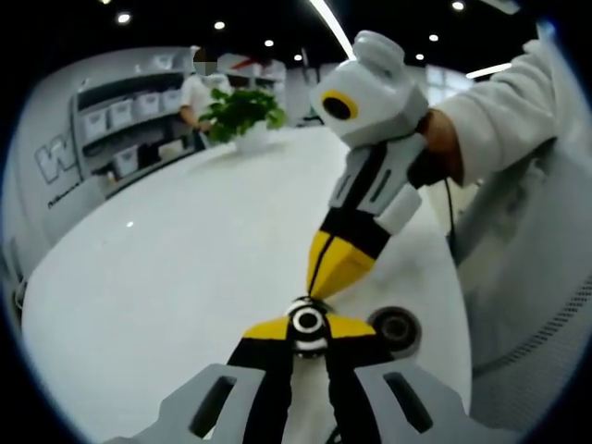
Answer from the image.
> Looking at this photo, what's the depth of the metal wheel @ (308, 322)?
12.2 cm
> Estimate how far from the lens the spot at (346, 109) is.
11.6 cm
> What depth does the camera see the spot at (163, 153) at?
176.8 cm
> Looking at this photo, is the spot at (306, 357) farther from the camera than the spot at (271, 143)? Yes or no?
No
